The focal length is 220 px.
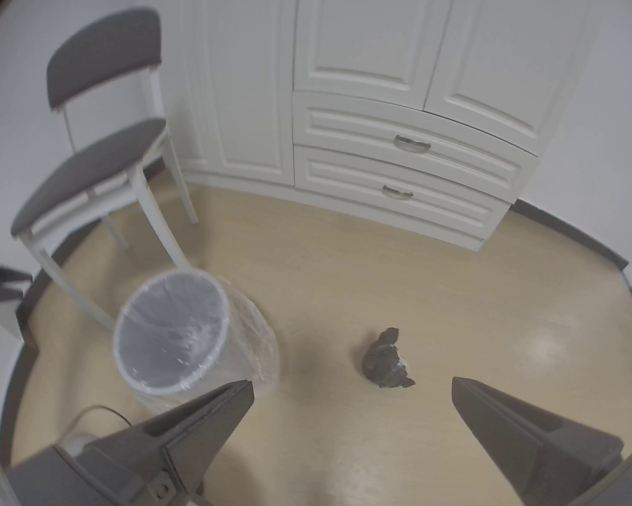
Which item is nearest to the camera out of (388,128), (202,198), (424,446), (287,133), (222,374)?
(222,374)

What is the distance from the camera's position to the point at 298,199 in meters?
0.947

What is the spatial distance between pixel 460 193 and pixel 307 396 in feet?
2.513

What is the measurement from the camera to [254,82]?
2.082ft

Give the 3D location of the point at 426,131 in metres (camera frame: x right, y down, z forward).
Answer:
(0.312, -0.368, 0.550)

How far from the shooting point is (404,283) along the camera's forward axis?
659mm

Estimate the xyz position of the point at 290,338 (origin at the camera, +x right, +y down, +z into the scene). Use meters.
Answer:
(-0.071, 0.220, 0.546)

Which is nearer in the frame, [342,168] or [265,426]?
[265,426]

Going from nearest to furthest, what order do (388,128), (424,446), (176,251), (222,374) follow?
(222,374), (424,446), (176,251), (388,128)

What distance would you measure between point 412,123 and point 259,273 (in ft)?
2.141

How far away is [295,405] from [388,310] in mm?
362

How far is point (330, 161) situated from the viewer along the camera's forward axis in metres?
0.754

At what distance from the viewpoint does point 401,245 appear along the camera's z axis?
78.1 cm

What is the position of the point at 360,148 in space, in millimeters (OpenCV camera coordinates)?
(138, -345, 674)

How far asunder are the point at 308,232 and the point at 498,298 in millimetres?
751

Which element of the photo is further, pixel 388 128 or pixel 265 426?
pixel 388 128

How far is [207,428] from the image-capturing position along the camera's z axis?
0.180 ft

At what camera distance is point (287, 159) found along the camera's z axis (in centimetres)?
81.0

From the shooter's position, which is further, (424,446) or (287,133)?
(287,133)

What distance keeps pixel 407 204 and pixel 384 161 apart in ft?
0.597

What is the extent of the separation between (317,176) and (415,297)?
0.562 metres

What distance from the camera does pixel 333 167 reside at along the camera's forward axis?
76.4 cm

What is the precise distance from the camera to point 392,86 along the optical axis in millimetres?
509
